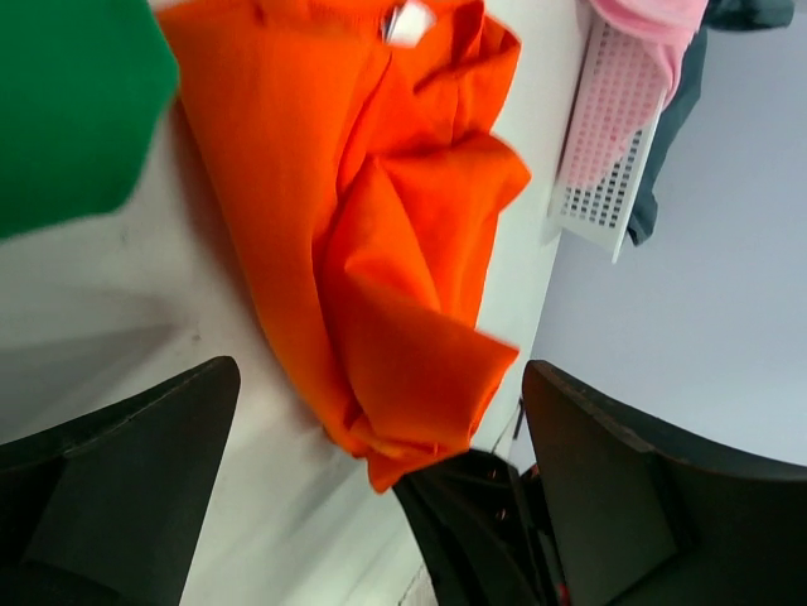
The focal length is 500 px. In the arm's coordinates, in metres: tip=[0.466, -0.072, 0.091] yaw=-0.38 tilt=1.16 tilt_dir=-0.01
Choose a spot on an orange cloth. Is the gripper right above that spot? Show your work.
Orange cloth: at (362, 177)
Spot straight below the gripper: (257, 330)
Error right in the image: about 0.049 m
Error up in the image: about 0.041 m
Image right, in the arm's axes = (cos(yaw), sin(yaw)) = (cos(-0.38), sin(-0.38)) = (0.929, -0.371)
Image up, in the arm's axes = (-sin(yaw), cos(yaw)) = (0.371, 0.929)
Move = error right * image right + error up * image up = 0.049 * (0.929, -0.371) + 0.041 * (0.371, 0.929) = (0.061, 0.020) m
New position = tip + move = (0.466, -0.072) + (0.061, 0.020) = (0.527, -0.052) m
Length of the move = sqrt(0.061^2 + 0.020^2) = 0.064 m
Lined up (within 0.02 m)? 0.064 >= 0.02, so no
